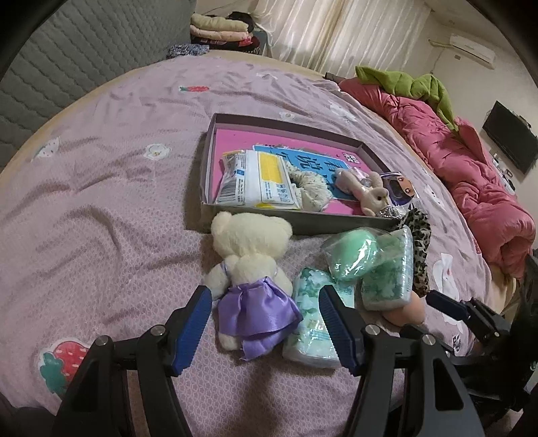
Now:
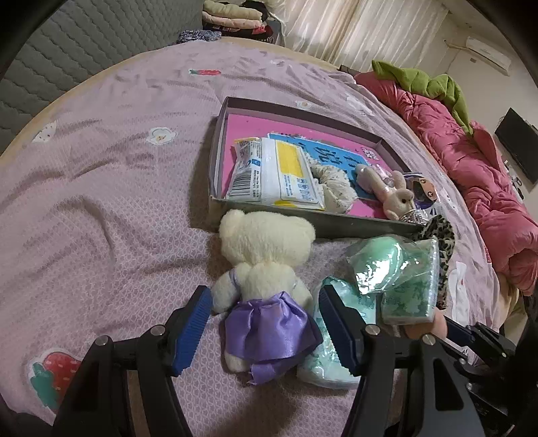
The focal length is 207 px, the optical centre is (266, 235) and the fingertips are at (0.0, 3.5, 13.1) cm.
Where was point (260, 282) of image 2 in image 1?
[246, 269]
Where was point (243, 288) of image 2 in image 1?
[233, 276]
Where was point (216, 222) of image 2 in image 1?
[208, 223]
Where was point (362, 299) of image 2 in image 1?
[337, 284]
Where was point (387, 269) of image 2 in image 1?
[360, 257]
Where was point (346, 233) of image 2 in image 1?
[325, 230]
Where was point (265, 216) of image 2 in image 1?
[249, 217]
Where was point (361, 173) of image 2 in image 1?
[339, 176]
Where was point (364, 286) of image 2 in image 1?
[339, 273]
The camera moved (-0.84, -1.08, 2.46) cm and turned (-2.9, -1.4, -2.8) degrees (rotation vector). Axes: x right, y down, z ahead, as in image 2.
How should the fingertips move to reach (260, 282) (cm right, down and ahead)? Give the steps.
In image 1: (246, 269)
Lens distortion: small
With the camera's turn undone = (246, 269) rotated by (2.9, 1.4, 2.8) degrees = (250, 257)
Shift in y = 257 - 282 = -25 px
Pixels from centre = 257 - 235 = 22 px
Depth = (focal length × move down - pixels from centre × move ahead) / shift = (207 × (-1.08) - 22 × 2.46) / (-25) = (-223.56 - 54.12) / (-25) = -277.68 / (-25) = 11.1 cm
Right of the camera = (x - centre x) × depth / focal length = (260 - 266) × 11.1 / 207 = -0.3 cm
Down from the camera = (y - centre y) × depth / focal length = (282 - 235) × 11.1 / 207 = 2.5 cm
From the fingertips = (right, down, depth) - fingertips = (-0.3, 2.5, 11.1) - (0.0, 3.5, 13.1) = (-0.3, -1.0, -2.0) cm
Between the fingers? maybe
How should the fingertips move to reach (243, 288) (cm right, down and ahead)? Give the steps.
In image 1: (233, 276)
Lens distortion: small
With the camera's turn undone = (233, 276) rotated by (2.9, 1.4, 2.8) degrees = (237, 264)
Shift in y = 264 - 288 = -24 px
Pixels from centre = 264 - 235 = 29 px
Depth = (focal length × move down - pixels from centre × move ahead) / shift = (207 × (-1.08) - 29 × 2.46) / (-24) = (-223.56 - 71.34) / (-24) = -294.9 / (-24) = 12.3 cm
Right of the camera ≈ -1.4 cm
Down from the camera ≈ 3.3 cm
From the fingertips = (right, down, depth) - fingertips = (-1.4, 3.3, 12.3) - (0.0, 3.5, 13.1) = (-1.4, -0.2, -0.8) cm
Between the fingers? yes
